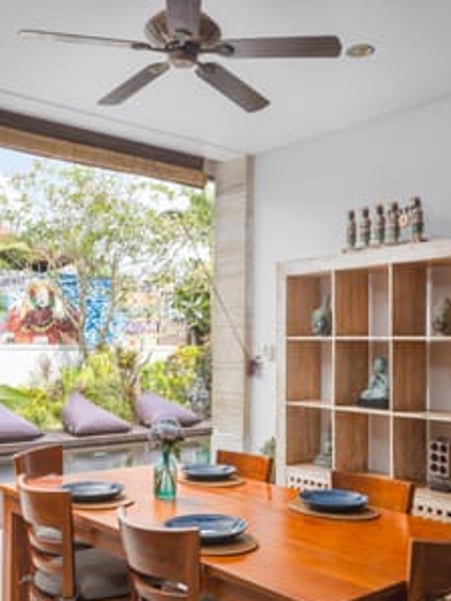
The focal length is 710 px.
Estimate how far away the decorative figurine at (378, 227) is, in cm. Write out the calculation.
Edges: (380, 203), (378, 246)
True span ≈ 24.9 cm
Span in the image = √((380 − 378)² + (246 − 203)²) = 43 px
Distance = focal length × true span / span in the image = 710 × 24.9 / 43 = 411.1 cm
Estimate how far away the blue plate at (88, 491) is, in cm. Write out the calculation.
Edges: (62, 488), (123, 488)
True span ≈ 22.8 cm
Span in the image = 123 − 62 = 61 px
Distance = focal length × true span / span in the image = 710 × 22.8 / 61 = 265.4 cm
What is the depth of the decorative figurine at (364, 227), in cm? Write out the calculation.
Edges: (366, 206), (363, 248)
True span ≈ 24.8 cm
Span in the image = √((366 − 363)² + (248 − 206)²) = 42 px
Distance = focal length × true span / span in the image = 710 × 24.8 / 42 = 419.2 cm
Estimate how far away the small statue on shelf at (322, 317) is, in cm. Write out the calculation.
Edges: (324, 295), (321, 335)
True span ≈ 25.5 cm
Span in the image = √((324 − 321)² + (335 − 295)²) = 40 px
Distance = focal length × true span / span in the image = 710 × 25.5 / 40 = 452.6 cm
